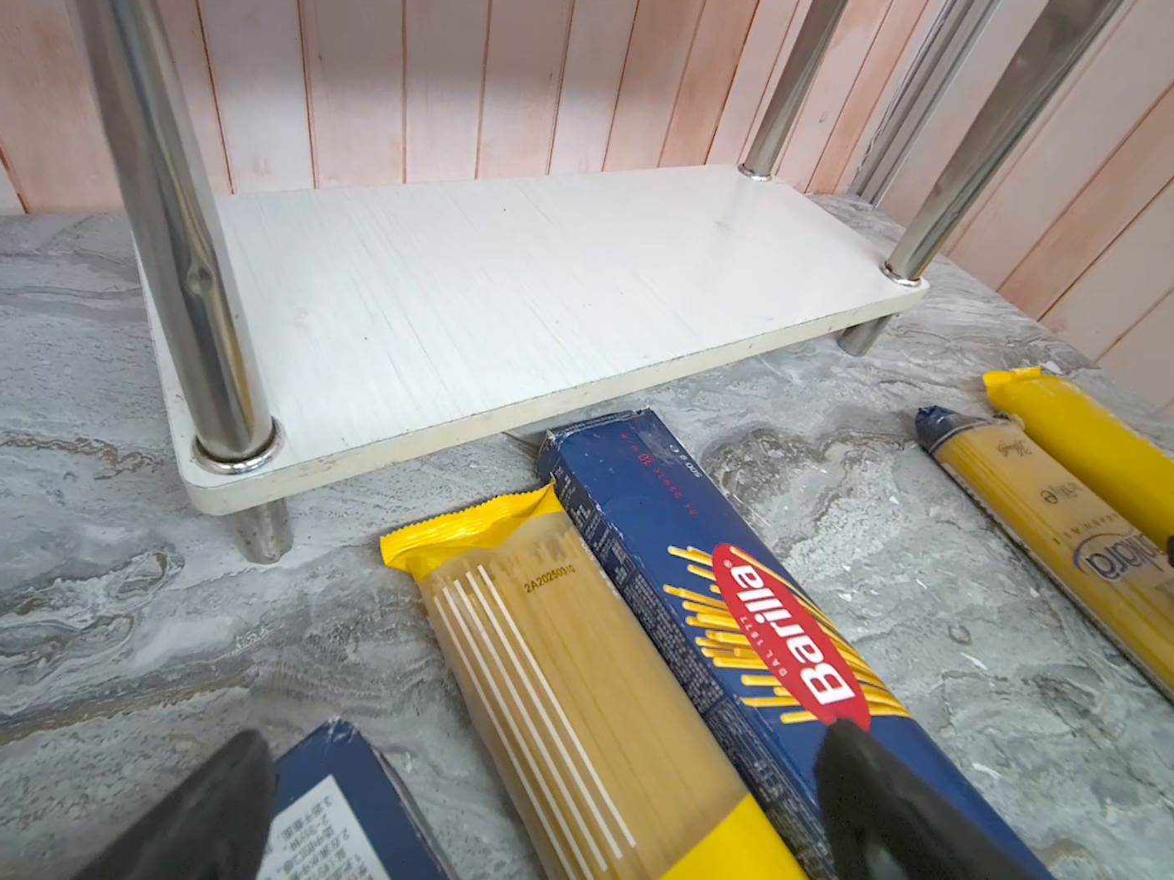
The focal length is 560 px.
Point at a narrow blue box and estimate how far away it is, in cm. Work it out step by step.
Position in the image: (772, 675)
Edges: (719, 741), (841, 636)
Size in pixels = √((841 − 719)² + (741 − 636)²) = 161 px
Actual size ≈ 6.6 cm
Distance = focal length × actual size / size in pixels = 560 × 6.6 / 161 = 23.0 cm
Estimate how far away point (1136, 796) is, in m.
0.258
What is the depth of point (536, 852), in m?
0.193
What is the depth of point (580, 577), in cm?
24.7
